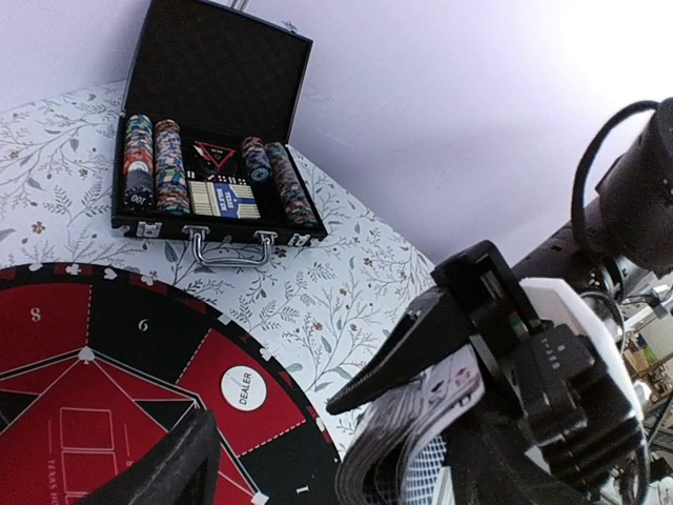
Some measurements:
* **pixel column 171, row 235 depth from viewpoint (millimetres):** 390
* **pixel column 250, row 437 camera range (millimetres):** 301
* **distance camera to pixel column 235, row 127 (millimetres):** 555
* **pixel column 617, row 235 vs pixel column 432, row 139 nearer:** pixel column 617, row 235
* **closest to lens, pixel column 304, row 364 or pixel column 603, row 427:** pixel column 603, row 427
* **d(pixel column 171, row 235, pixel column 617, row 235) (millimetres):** 412
